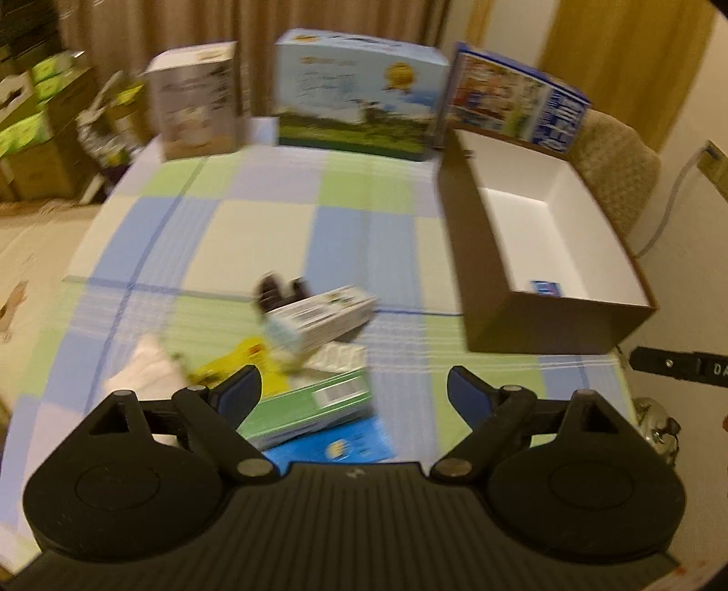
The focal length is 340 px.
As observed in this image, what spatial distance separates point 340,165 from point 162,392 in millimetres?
454

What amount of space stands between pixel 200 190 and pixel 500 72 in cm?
55.3

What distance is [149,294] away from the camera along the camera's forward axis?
1.164 feet

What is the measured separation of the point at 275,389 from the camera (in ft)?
1.021

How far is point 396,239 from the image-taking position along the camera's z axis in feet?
1.524

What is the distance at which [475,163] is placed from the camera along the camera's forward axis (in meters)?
0.537

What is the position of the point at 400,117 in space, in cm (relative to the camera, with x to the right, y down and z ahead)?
(7.6, -29.3, 52.5)

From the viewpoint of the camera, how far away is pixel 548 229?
54.0cm

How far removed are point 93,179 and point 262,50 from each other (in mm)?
865

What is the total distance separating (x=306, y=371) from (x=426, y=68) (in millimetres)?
476

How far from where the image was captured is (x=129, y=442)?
0.058 meters

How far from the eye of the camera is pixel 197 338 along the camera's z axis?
1.097 feet

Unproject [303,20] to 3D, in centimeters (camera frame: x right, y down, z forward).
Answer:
(-21.7, -110.1, 105.8)

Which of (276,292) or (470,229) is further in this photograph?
(470,229)

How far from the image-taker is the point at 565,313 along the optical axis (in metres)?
0.301

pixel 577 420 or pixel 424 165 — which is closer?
pixel 577 420

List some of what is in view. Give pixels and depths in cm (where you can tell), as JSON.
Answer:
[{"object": "blue milk box", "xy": [513, 97], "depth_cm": 50.8}, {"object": "blue-labelled packet", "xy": [544, 288]}]

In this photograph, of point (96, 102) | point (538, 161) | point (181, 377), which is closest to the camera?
point (181, 377)
